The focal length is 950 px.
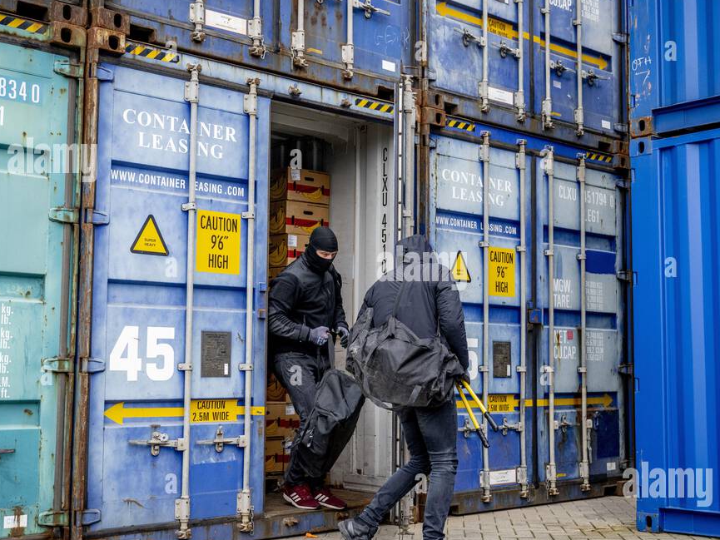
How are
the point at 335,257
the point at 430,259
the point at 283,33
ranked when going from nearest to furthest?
1. the point at 430,259
2. the point at 283,33
3. the point at 335,257

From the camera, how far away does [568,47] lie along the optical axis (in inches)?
373

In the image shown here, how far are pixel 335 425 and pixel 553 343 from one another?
2.72 metres

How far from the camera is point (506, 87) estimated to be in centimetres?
889

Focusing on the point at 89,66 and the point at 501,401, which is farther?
the point at 501,401

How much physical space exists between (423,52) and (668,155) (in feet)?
7.42

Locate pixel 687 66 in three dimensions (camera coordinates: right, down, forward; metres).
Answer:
(2.54, -1.58, 7.29)

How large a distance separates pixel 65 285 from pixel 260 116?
1925 mm

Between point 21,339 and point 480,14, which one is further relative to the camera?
point 480,14

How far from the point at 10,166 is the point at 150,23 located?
4.56ft

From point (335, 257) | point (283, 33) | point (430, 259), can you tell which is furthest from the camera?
point (335, 257)

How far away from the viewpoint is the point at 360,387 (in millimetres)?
6284

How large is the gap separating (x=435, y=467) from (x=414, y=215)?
2663mm

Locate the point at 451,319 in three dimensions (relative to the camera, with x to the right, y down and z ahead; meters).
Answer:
(0.56, 0.31, 5.83)

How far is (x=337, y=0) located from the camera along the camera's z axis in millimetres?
7660

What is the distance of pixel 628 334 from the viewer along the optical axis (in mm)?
9649

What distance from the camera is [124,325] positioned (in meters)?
6.35

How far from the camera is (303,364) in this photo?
7.40 meters

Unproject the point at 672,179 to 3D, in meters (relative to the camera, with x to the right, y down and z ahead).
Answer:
(2.44, -0.71, 7.33)

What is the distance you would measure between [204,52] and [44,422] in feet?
9.02

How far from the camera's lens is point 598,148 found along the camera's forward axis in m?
9.68

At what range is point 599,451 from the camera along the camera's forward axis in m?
9.23
